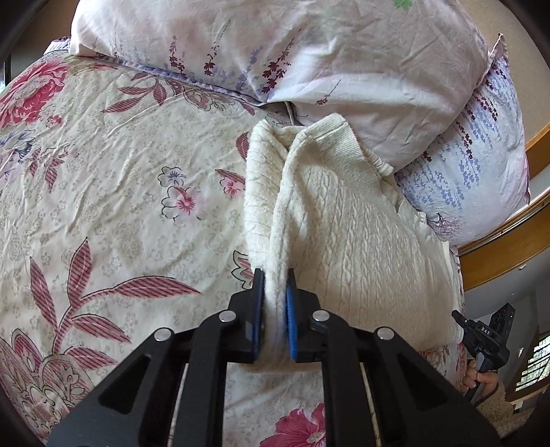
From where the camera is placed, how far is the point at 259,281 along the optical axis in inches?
3.97

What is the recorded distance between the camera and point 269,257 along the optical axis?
109mm

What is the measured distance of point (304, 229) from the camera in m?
0.133

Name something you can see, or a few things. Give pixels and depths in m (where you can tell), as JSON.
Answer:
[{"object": "floral bedspread", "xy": [113, 192], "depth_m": 0.103}, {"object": "cream cable-knit sweater", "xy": [361, 234]}]

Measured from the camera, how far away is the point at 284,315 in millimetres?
93

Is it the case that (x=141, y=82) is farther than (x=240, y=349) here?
Yes

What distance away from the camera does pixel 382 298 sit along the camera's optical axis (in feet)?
0.476

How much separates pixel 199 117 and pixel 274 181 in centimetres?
9.3

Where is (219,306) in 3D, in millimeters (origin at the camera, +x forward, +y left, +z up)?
(114, 32, -48)

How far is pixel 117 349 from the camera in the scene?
0.237 ft

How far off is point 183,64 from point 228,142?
4.03 inches

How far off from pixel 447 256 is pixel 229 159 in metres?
0.467

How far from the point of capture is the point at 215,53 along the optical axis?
139mm

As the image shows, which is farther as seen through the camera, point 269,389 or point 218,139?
point 218,139

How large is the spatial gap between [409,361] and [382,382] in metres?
0.012

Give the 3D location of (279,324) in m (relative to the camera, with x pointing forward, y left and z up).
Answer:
(0.091, -0.003, -0.047)

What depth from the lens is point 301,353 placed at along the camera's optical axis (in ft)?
0.210

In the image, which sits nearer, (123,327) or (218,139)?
(123,327)
